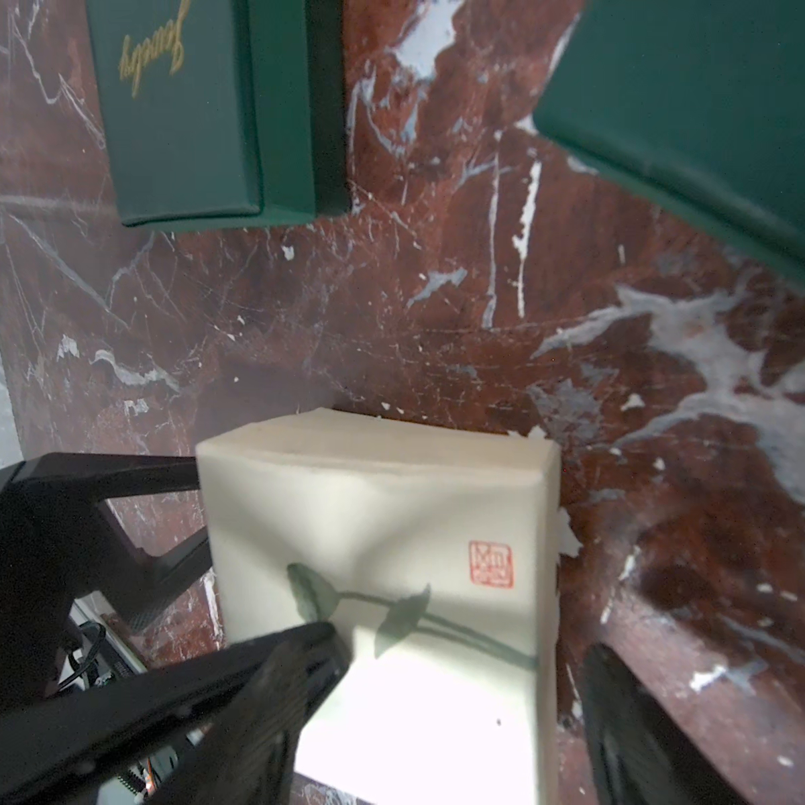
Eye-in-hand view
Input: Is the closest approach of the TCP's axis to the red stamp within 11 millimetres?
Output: No.
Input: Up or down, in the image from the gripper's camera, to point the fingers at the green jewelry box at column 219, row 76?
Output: Up.
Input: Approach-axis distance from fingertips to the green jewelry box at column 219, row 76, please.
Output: 70 millimetres.
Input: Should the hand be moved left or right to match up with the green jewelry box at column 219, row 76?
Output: Left.
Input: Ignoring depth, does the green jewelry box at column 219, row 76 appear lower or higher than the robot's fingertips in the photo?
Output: Higher.
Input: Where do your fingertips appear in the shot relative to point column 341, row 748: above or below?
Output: Above.
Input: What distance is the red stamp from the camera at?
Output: 88 millimetres.
